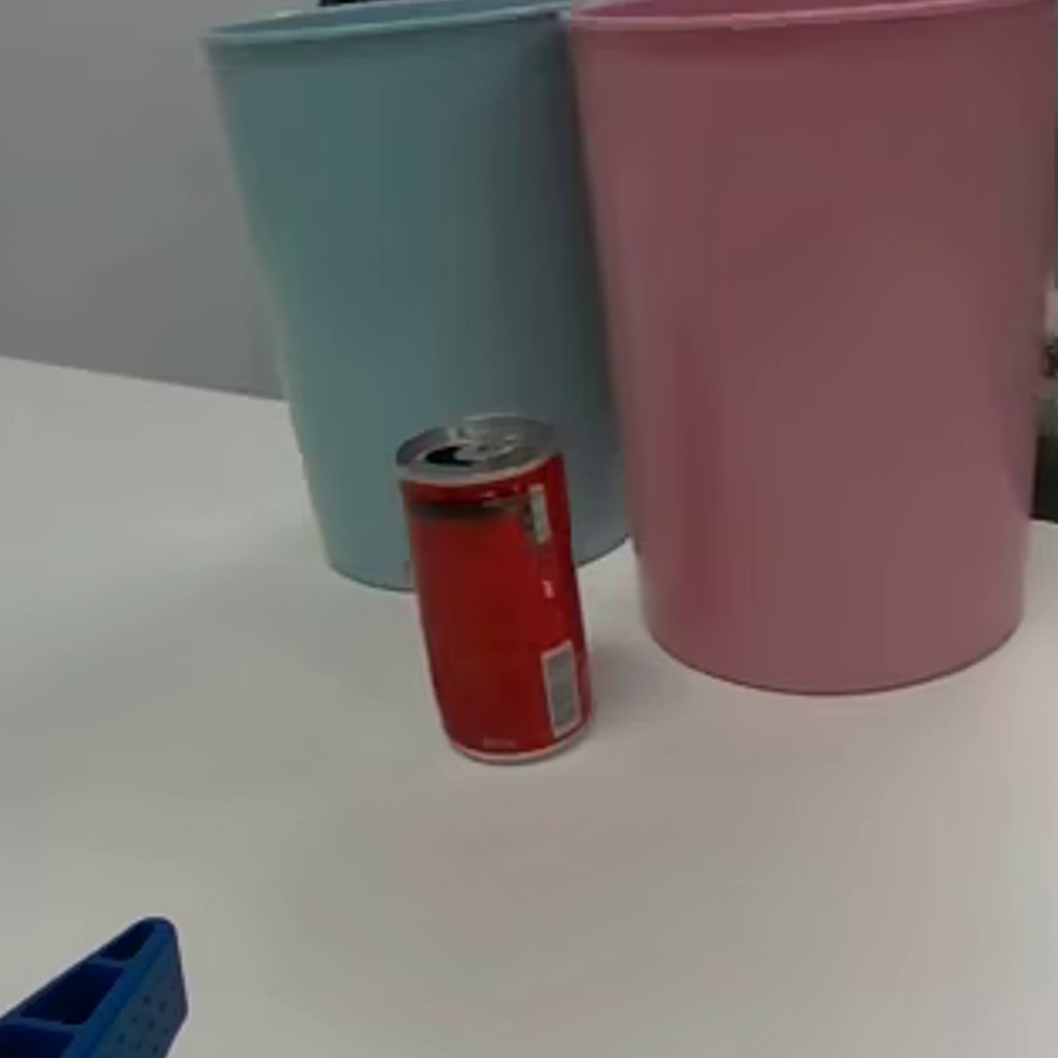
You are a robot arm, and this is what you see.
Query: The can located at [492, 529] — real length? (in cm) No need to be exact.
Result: Roughly 11 cm.
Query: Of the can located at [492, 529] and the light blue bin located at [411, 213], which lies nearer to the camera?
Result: the can
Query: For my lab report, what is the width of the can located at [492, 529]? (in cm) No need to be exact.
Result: 5 cm, roughly.
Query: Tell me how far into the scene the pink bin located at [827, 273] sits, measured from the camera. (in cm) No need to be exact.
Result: About 39 cm.
